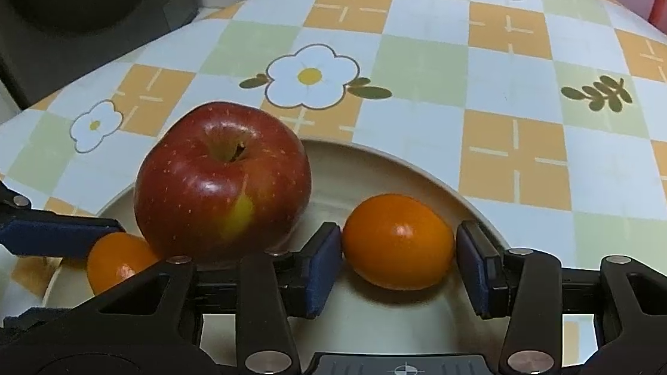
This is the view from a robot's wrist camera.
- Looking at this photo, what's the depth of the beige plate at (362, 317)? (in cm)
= 16.0
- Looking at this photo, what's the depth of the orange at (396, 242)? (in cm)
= 13.7
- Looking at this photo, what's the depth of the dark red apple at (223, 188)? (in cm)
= 13.4
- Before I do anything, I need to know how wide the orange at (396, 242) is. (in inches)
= 1.5
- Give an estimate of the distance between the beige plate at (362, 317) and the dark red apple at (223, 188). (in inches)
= 2.9
